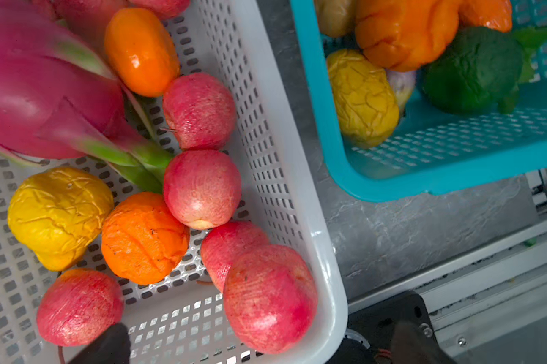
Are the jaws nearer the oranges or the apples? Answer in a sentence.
The apples — that one's closer.
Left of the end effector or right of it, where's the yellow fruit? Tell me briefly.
Left for the yellow fruit.
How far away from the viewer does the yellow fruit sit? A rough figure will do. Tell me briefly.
About 207 mm from the camera.
